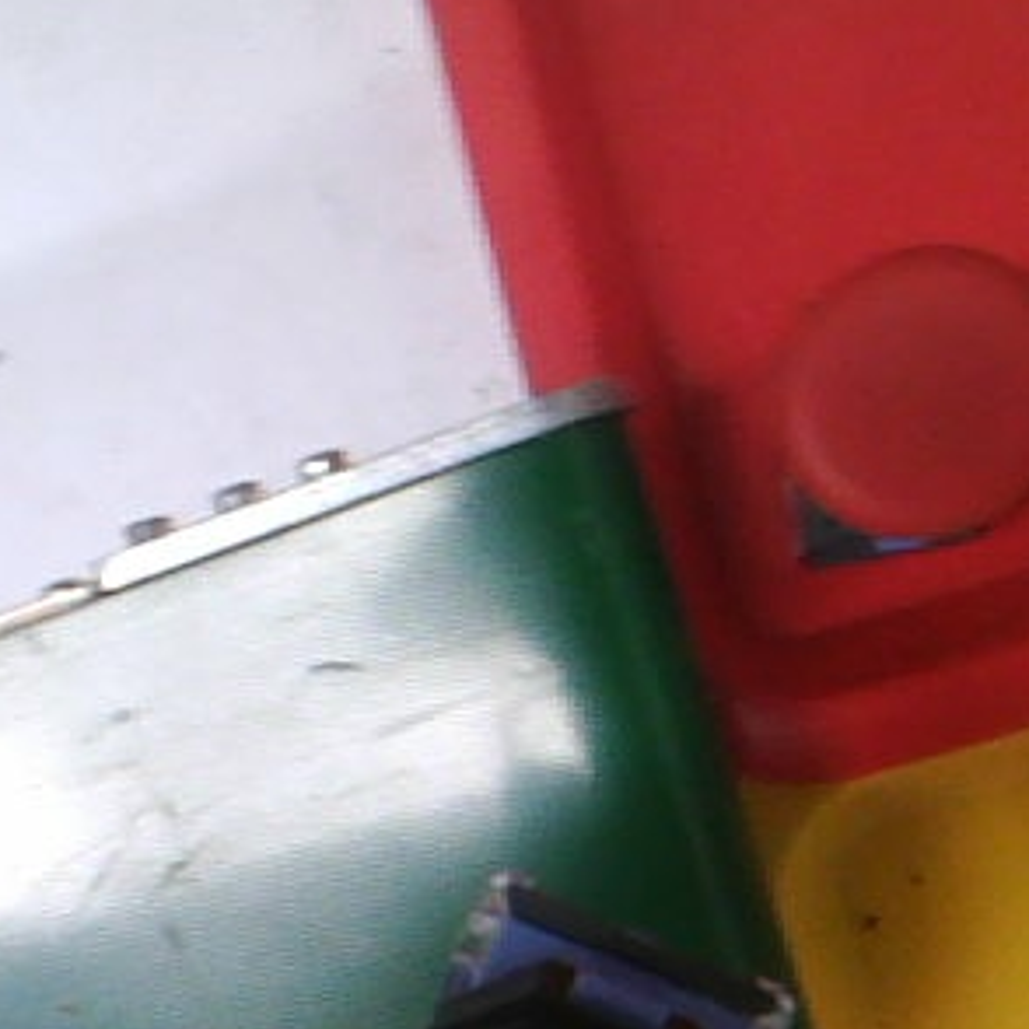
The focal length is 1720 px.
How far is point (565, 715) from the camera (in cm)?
24.2
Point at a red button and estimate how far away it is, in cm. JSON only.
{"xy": [929, 379], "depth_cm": 22.4}
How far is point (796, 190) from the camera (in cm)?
30.0
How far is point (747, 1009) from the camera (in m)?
0.15
